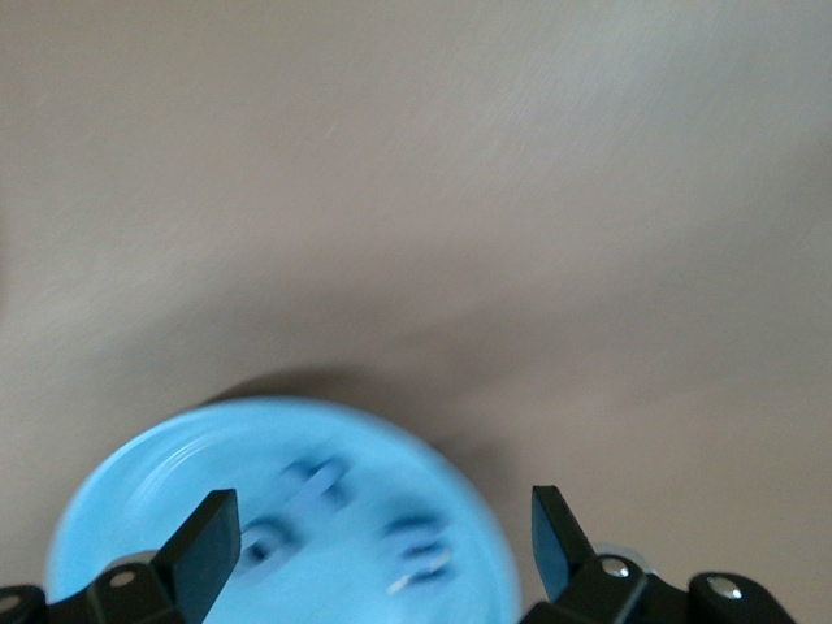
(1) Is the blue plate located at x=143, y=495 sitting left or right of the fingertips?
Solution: The answer is left.
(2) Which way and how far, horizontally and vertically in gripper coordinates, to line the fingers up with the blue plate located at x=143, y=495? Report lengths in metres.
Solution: Move 0.108 metres to the left and 0.025 metres down.
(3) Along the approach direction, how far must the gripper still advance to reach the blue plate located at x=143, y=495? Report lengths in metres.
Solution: 0.050 metres from the fingertips.
